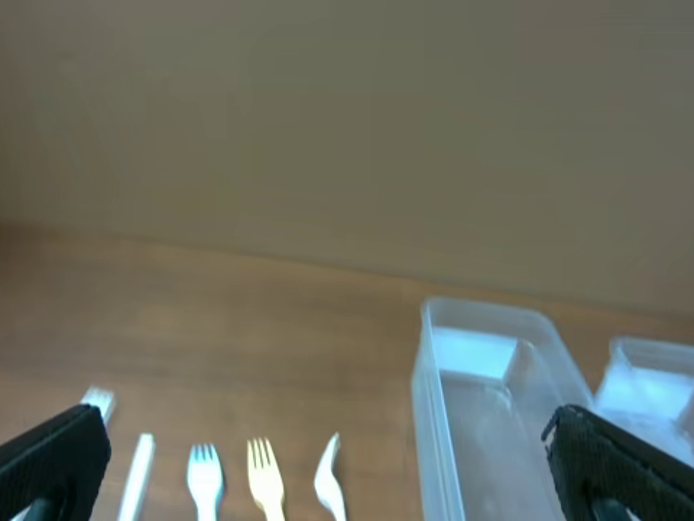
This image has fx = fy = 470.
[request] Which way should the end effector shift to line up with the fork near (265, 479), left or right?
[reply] left
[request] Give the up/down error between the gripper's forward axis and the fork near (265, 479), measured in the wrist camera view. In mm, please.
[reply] down 258 mm
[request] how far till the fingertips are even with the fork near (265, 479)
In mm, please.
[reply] 196 mm
